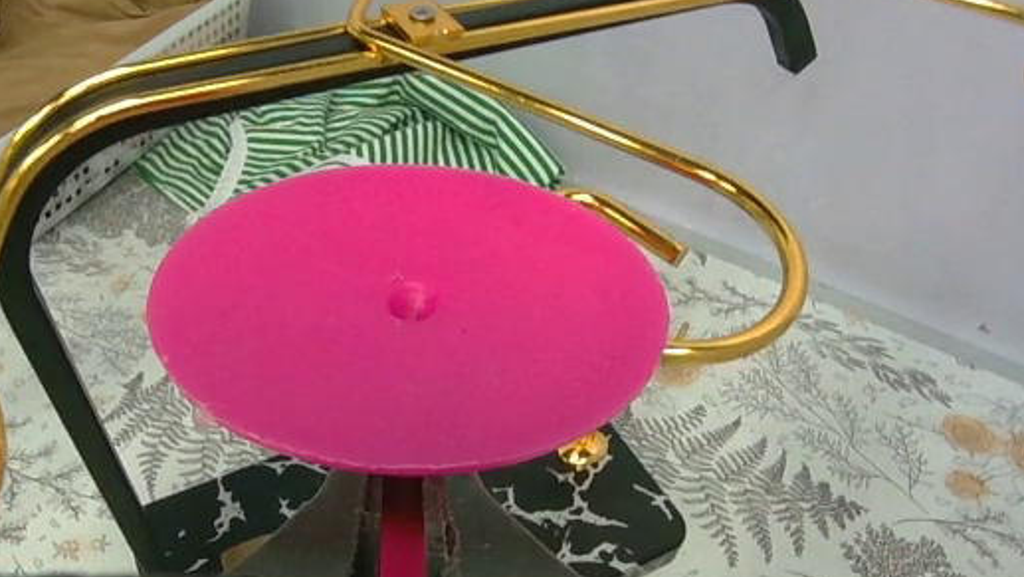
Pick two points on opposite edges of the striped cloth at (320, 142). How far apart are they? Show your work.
True size ≈ 30.4 cm
Opposite edges: (146, 156), (521, 126)
Size in pixels = sqrt((521 - 146)^2 + (156 - 126)^2) = 376 px
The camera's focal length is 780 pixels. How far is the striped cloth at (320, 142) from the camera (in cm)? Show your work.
Distance from the camera = focal length * true size / size in pixels = 780 * 30.4 / 376 = 63.1 cm
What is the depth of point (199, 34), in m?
0.605
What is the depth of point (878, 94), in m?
0.460
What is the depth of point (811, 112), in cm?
49.1
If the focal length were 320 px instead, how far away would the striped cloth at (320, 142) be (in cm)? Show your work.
Distance from the camera = focal length * true size / size in pixels = 320 * 30.4 / 376 = 25.9 cm
